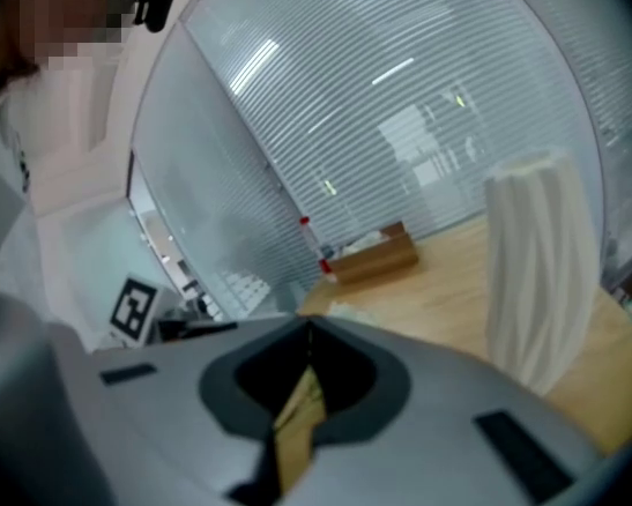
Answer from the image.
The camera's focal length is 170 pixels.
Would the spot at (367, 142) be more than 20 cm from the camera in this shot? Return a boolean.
true
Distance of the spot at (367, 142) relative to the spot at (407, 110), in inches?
approx. 5.6 in
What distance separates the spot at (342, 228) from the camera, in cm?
approx. 58.1 cm
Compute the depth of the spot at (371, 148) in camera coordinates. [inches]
approx. 17.0 in
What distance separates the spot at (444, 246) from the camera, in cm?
approx. 38.6 cm
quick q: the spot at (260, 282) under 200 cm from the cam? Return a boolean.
true
